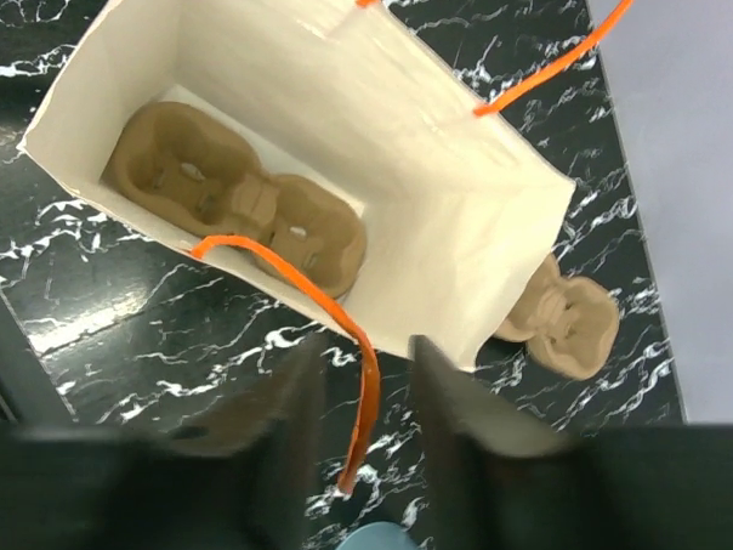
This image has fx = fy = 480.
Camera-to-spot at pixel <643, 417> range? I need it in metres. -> Depth: 0.692 metres.
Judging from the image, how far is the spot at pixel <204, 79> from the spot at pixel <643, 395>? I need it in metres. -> Straight line: 0.704 metres.
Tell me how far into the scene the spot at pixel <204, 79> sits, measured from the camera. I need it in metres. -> It's 0.369 metres away.
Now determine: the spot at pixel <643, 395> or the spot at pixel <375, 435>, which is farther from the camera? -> My answer is the spot at pixel <643, 395>.
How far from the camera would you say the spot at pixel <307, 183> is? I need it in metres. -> Estimated at 0.433 metres.
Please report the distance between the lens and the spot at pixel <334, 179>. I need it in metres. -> Around 0.461 metres.
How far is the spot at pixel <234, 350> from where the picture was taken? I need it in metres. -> It's 0.447 metres away.
